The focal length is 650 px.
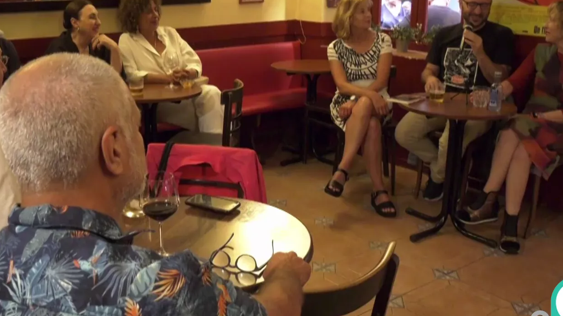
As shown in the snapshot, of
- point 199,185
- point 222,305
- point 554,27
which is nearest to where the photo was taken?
point 222,305

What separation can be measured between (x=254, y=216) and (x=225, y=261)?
319 mm

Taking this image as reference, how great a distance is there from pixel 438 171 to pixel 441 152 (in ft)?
0.43

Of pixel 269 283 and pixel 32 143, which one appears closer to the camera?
pixel 32 143

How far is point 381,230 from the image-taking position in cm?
395

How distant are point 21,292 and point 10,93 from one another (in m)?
0.34

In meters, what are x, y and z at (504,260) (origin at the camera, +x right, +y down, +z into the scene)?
(1.20, 0.55, 3.62)

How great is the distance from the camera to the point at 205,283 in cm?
103

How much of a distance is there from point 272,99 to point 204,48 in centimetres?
71

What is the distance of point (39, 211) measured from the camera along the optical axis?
3.41 ft

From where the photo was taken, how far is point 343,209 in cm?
426

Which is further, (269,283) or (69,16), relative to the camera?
(69,16)

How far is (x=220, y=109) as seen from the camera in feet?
14.9

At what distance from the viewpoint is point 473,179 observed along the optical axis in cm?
457

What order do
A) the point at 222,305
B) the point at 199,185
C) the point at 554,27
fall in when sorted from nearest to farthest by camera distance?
the point at 222,305
the point at 199,185
the point at 554,27

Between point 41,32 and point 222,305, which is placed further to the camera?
point 41,32

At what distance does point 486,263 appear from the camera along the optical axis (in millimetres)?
3574

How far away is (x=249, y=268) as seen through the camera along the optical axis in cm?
166

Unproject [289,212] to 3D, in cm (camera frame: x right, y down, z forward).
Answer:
(5, 35, 423)

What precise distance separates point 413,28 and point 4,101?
14.3 feet

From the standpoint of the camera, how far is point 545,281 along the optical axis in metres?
3.37

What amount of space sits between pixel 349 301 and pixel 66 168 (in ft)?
2.36

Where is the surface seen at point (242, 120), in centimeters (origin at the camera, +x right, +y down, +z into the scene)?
(-31, -30, 511)
